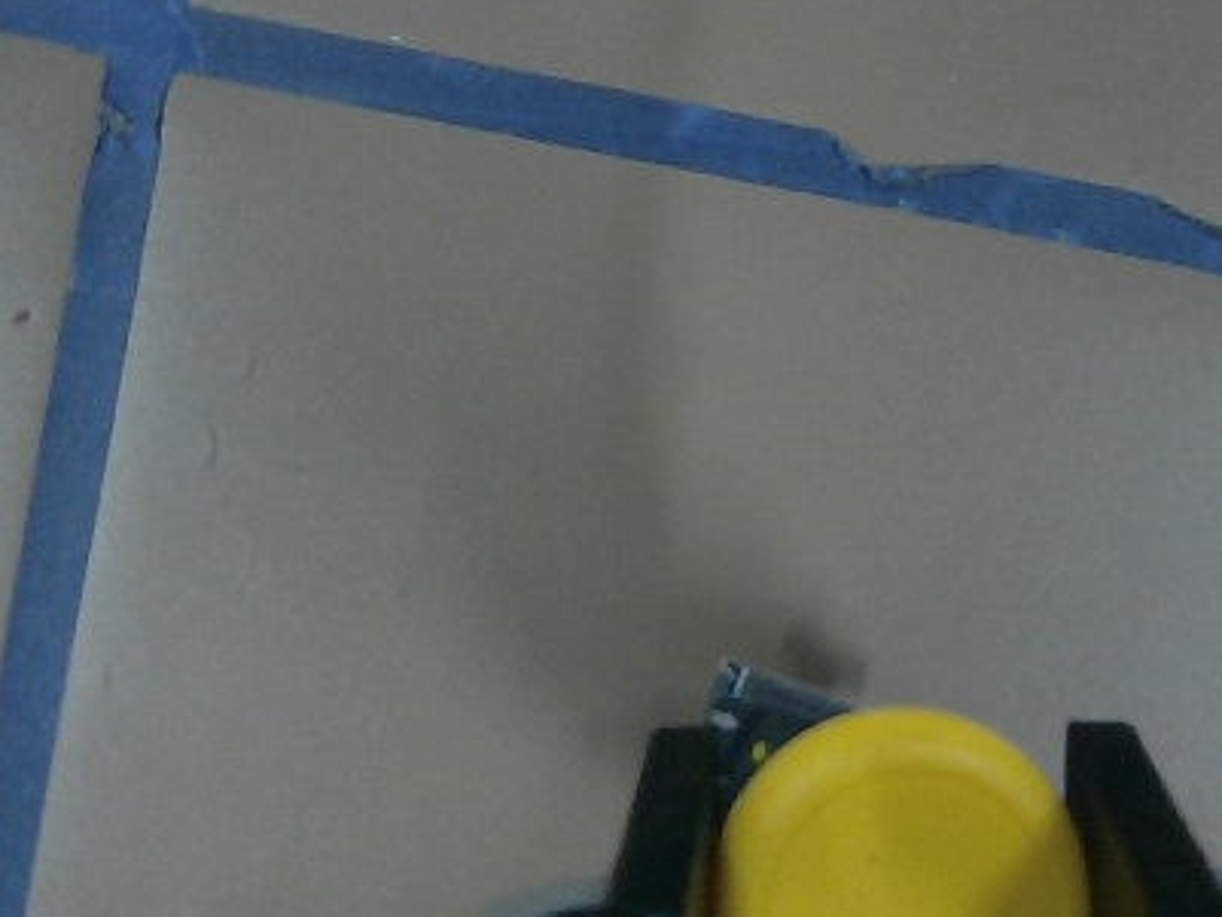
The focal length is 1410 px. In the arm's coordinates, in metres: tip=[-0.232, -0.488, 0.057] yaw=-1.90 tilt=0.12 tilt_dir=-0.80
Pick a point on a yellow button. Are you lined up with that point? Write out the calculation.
Yellow button: pixel (903, 894)
Where the gripper would land: (890, 821)
Offset right in the image ≈ -0.001 m
Offset up in the image ≈ -0.003 m
Image right, in the arm's axes = (cos(yaw), sin(yaw)) = (cos(-1.90), sin(-1.90)) = (-0.323, -0.946)
Image up, in the arm's axes = (-sin(yaw), cos(yaw)) = (0.946, -0.323)
Move = offset right * image right + offset up * image up = -0.001 * (-0.323, -0.946) + (-0.003) * (0.946, -0.323) = (-0.003, 0.002) m
Target = tip + move = (-0.232, -0.488) + (-0.003, 0.002) = (-0.235, -0.486) m
Length of the move = sqrt((-0.003)^2 + 0.002^2) = 0.004 m
Lined up (within 0.02 m)? 0.004 < 0.02, so yes
